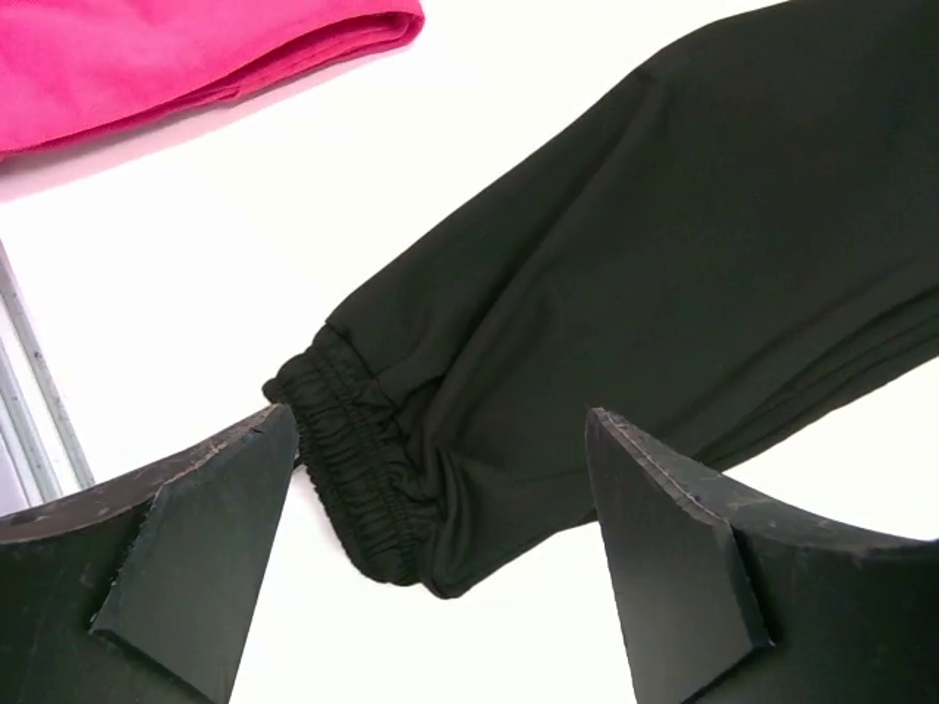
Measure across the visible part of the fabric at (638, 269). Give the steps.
Physical size ≈ 21.4 cm
Opposite edges: (563, 133), (742, 459)
Size in pixels = sqrt((742 - 563)^2 + (459 - 133)^2) = 372 px
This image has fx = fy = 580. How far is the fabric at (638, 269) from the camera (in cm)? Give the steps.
Distance from the camera = focal length * physical size / size in pixels = 580 * 21.4 / 372 = 33.4 cm
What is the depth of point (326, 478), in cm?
29.2
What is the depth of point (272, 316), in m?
0.336
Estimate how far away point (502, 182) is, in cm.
33.5
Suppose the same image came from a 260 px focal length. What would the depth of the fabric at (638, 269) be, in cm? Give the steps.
Distance from the camera = focal length * physical size / size in pixels = 260 * 21.4 / 372 = 15.0 cm
